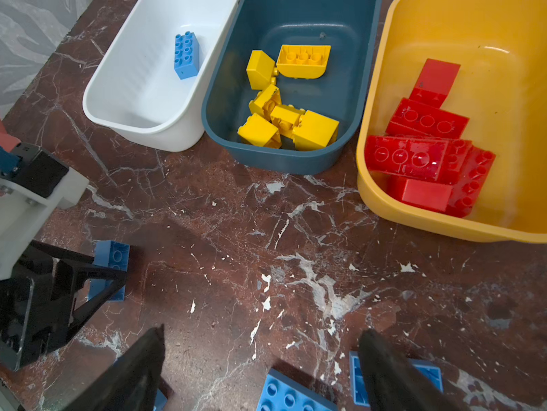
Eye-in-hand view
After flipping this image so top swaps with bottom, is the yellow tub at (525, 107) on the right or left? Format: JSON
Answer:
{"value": "right"}
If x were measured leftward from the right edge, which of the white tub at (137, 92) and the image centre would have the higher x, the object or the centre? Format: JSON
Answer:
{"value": "the object"}
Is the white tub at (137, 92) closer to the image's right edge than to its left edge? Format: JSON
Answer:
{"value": "no"}
